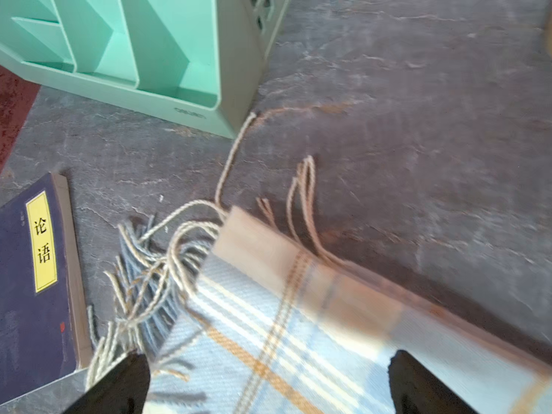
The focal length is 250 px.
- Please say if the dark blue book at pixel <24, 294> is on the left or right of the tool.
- I'm going with left.
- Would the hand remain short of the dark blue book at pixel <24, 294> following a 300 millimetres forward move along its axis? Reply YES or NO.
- NO
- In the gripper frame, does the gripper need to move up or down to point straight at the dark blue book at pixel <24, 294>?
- Shift down.
